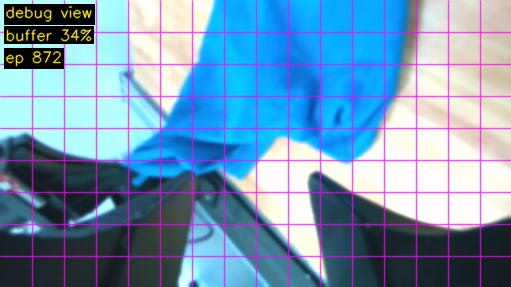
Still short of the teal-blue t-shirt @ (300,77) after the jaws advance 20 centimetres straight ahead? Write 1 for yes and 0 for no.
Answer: 0
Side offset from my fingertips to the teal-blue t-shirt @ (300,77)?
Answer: 4.7 centimetres to the right
